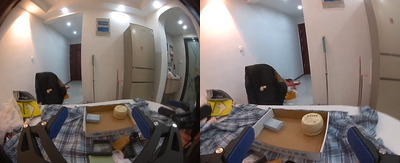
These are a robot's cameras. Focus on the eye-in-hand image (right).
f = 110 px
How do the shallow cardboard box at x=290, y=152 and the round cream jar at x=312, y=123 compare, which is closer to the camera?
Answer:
shallow cardboard box
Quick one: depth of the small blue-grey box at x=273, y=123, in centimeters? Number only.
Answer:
37.9
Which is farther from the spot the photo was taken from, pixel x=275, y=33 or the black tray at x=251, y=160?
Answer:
pixel x=275, y=33
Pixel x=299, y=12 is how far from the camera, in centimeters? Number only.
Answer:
350.4
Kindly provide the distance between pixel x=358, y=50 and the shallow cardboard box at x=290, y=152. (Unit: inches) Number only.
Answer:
60.3
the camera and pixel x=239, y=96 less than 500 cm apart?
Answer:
Yes
